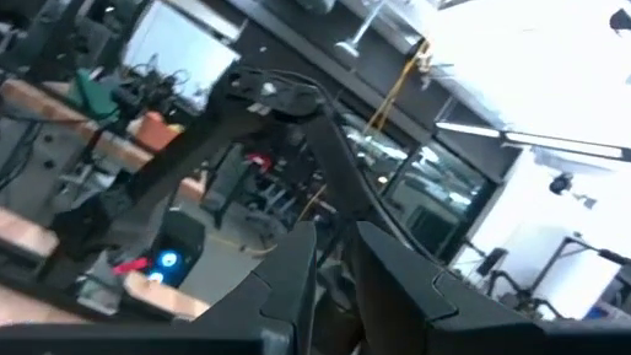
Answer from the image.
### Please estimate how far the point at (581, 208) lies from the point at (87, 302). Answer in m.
~4.87 m.

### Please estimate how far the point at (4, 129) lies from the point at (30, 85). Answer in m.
~0.22 m.

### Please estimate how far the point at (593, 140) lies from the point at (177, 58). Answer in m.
~3.78 m.

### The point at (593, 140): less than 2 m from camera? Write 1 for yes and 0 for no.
0

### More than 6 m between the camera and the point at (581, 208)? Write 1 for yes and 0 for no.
0

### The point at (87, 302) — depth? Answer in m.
~0.55 m.

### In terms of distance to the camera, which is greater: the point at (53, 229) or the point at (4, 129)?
The point at (4, 129).

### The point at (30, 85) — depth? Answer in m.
~1.65 m.

